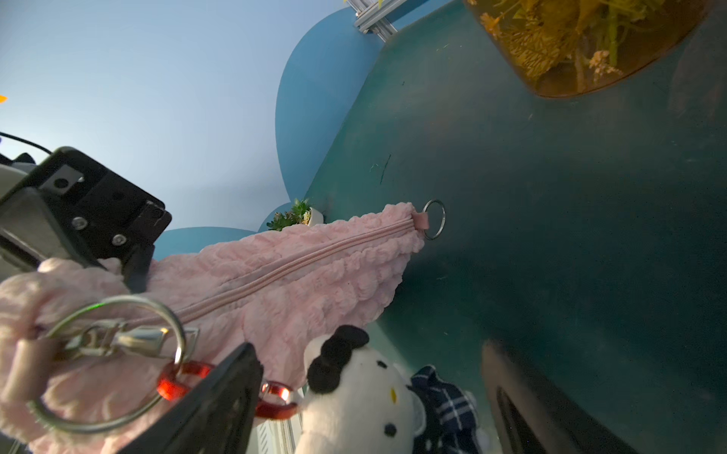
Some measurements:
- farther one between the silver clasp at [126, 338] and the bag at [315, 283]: the bag
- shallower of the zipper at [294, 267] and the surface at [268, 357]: the surface at [268, 357]
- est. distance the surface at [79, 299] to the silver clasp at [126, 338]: 0.026 metres
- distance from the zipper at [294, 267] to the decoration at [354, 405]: 0.095 metres
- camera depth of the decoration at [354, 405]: 0.118 metres
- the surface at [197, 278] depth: 0.164 metres
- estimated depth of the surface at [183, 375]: 0.130 metres
